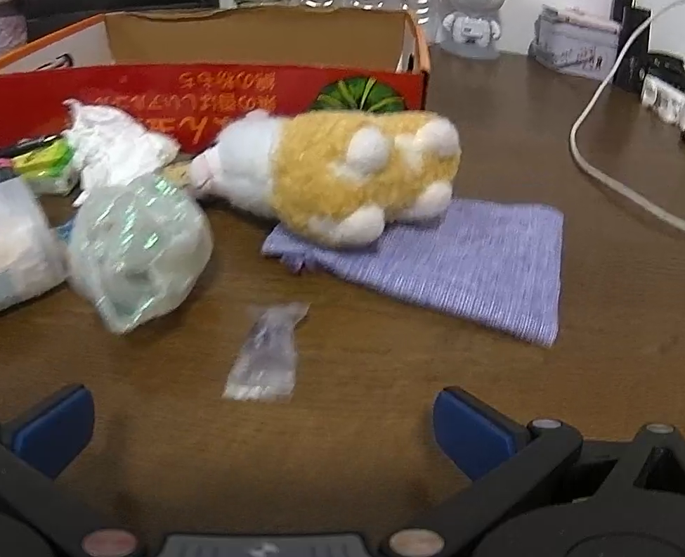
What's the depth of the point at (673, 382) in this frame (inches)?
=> 7.9
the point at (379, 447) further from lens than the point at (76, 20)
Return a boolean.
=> False
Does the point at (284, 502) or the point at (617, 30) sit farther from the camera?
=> point at (617, 30)
